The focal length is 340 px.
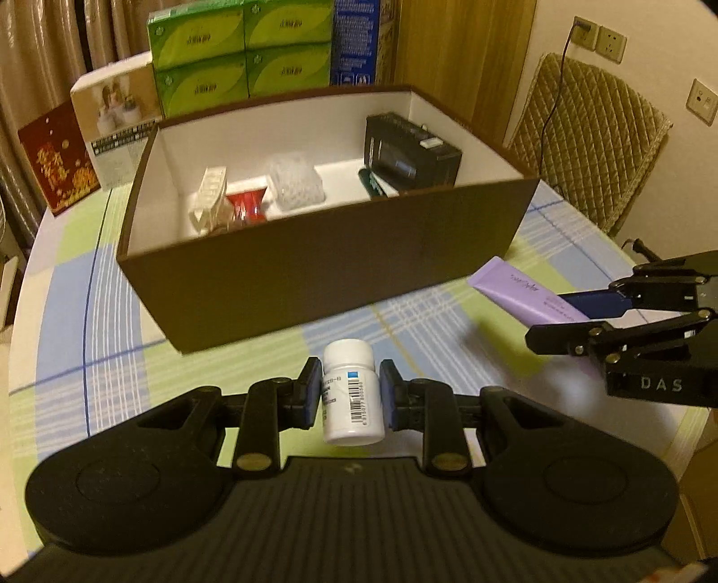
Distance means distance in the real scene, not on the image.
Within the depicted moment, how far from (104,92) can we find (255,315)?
15.36 inches

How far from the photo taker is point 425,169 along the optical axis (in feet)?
1.158

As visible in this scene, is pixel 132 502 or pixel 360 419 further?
pixel 360 419

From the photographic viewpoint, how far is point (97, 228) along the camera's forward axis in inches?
14.00

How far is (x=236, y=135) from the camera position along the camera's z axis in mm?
364

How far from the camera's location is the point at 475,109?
2.733ft

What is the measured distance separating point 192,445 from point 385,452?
0.180 meters

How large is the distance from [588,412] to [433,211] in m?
0.229

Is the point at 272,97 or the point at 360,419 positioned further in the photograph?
the point at 272,97

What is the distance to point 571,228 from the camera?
397 mm

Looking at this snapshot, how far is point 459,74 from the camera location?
71.6 cm

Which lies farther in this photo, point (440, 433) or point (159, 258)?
point (159, 258)

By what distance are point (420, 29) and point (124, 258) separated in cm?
74.8

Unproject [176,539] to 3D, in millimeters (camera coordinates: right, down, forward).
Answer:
(-29, 41, 37)

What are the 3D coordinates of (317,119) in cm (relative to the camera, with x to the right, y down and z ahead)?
(-4.5, -21.0, 38.7)

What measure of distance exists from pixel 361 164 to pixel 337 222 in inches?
10.68

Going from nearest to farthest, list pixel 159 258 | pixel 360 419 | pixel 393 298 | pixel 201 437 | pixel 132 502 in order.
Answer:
pixel 132 502 → pixel 201 437 → pixel 360 419 → pixel 159 258 → pixel 393 298

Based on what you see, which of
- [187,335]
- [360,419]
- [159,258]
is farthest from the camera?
[187,335]

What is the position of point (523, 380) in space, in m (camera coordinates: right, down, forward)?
(0.149, 0.082, 0.257)

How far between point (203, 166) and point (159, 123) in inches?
3.32

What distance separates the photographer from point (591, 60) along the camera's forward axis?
556mm

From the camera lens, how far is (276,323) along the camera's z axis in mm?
271

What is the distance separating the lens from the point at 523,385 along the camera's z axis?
25.4cm
